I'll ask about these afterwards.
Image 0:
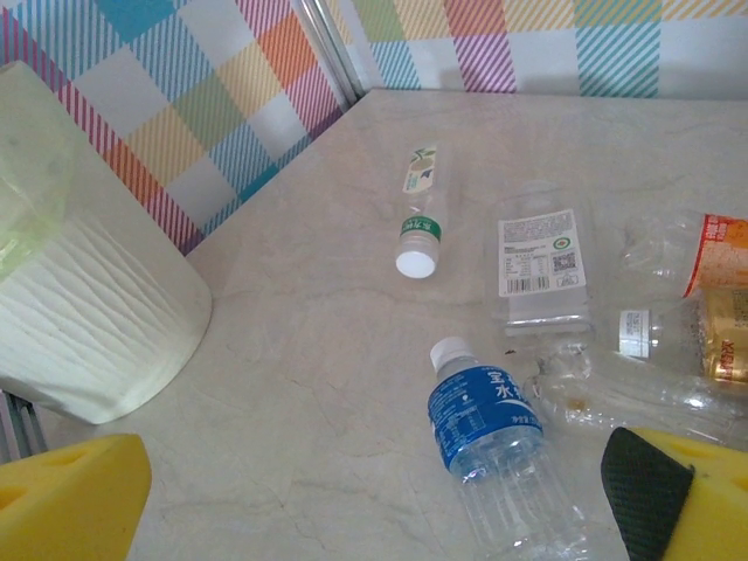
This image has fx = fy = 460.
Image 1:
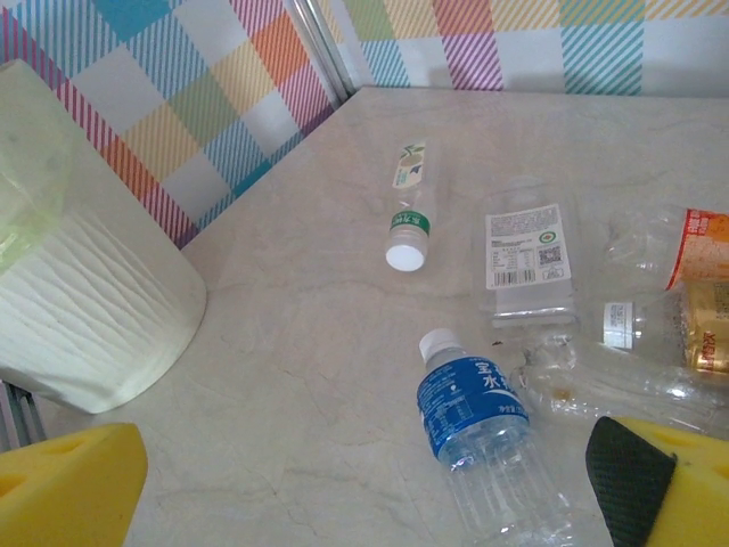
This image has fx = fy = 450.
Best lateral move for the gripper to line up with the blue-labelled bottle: right.
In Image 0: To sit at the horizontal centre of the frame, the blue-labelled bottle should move left.
